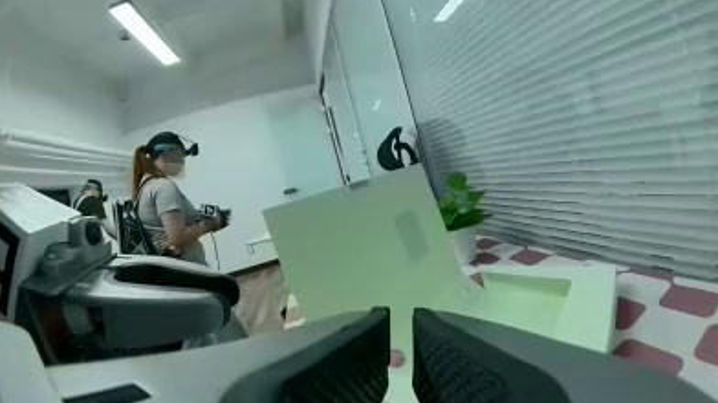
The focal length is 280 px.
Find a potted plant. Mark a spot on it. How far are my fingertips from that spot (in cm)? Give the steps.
Where the fingertips would meet: at (380, 299), depth ≈ 10.7 cm
Potted plant: at (462, 213), depth ≈ 62.9 cm
Ahead = object depth − fingertip depth = 62.9 − 10.7 = 52.2 cm
Right of the fingertips ≈ 15.7 cm
Down from the fingertips ≈ 5.0 cm
Total distance = √(ahead² + right² + down²) = √(52.2² + 15.7² + 5.0²) = 54.7 cm
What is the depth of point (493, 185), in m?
0.78
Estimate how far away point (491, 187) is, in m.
0.79
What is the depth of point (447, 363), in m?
0.08
